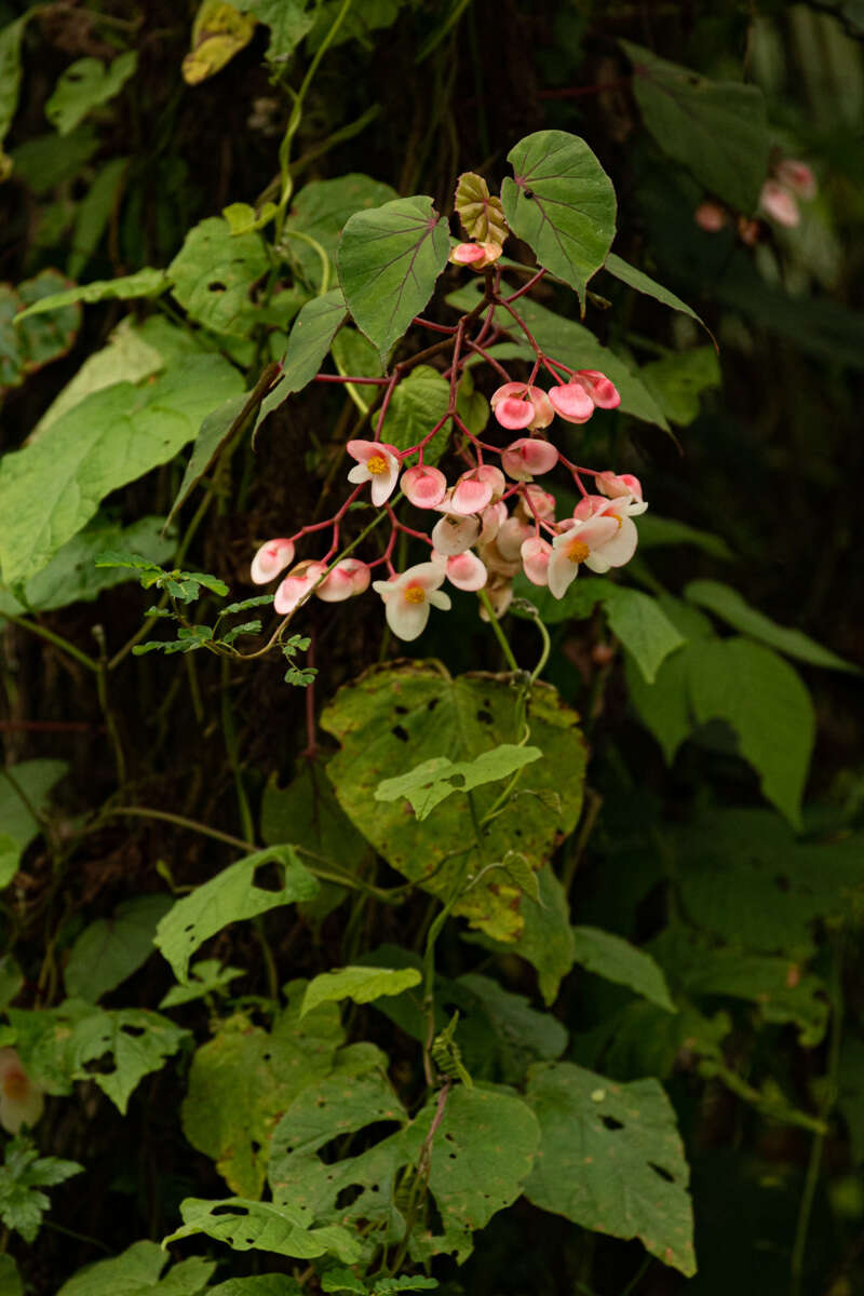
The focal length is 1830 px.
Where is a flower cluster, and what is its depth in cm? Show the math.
Location: (473, 512)
Edge pixels: (255, 582), (632, 477)
Apparent size = √((632 - 255)² + (582 - 477)²) = 391 px
Physical size ≈ 15.0 cm
Depth = focal length × physical size / apparent size = 1830 × 15.0 / 391 = 70.2 cm
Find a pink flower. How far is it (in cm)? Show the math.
Location: (413, 598)
Edge pixels: (393, 631), (436, 563)
Apparent size = √((436 - 393)² + (631 - 563)²) = 80 px
Physical size ≈ 3.2 cm
Depth = focal length × physical size / apparent size = 1830 × 3.2 / 80 = 73.2 cm
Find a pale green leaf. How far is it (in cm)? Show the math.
Location: (612, 1159)
Edge pixels: (540, 1065), (693, 1272)
Apparent size = √((693 - 540)² + (1272 - 1065)²) = 257 px
Physical size ≈ 11.2 cm
Depth = focal length × physical size / apparent size = 1830 × 11.2 / 257 = 79.8 cm
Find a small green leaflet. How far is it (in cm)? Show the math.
Location: (561, 205)
Edge pixels: (538, 131), (583, 305)
Apparent size = √((583 - 538)² + (305 - 131)²) = 180 px
Physical size ≈ 6.4 cm
Depth = focal length × physical size / apparent size = 1830 × 6.4 / 180 = 65.1 cm
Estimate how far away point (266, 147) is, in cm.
97.2
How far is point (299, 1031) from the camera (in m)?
0.823
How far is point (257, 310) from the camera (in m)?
0.851
